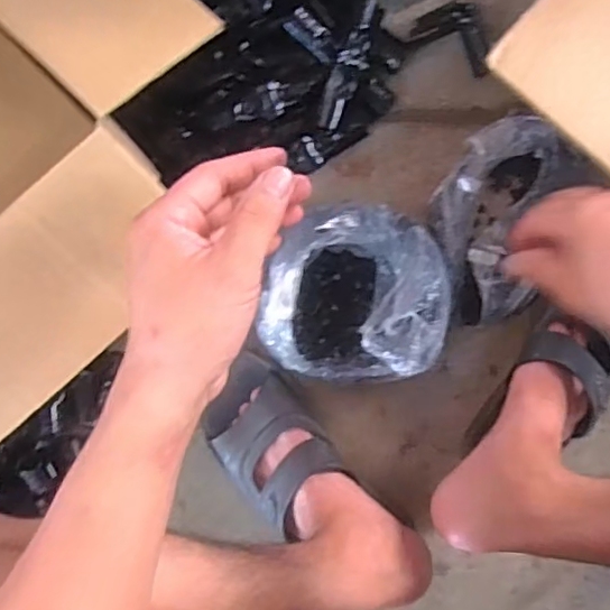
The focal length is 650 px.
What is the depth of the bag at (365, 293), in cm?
59.5
